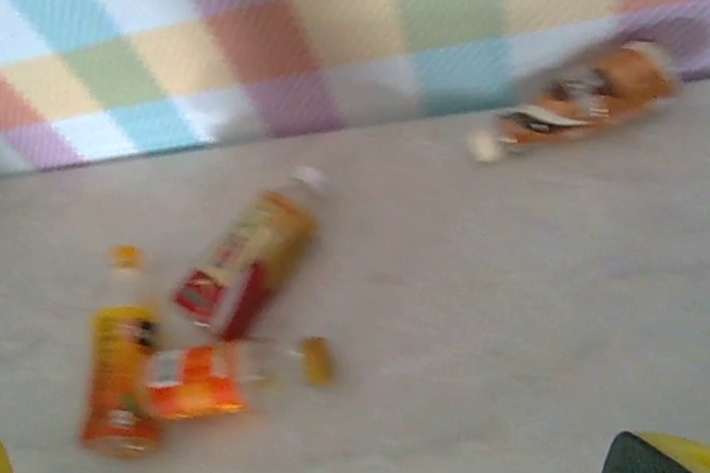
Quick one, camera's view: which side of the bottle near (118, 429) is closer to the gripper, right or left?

right

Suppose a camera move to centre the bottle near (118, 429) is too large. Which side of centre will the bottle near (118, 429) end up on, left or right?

right

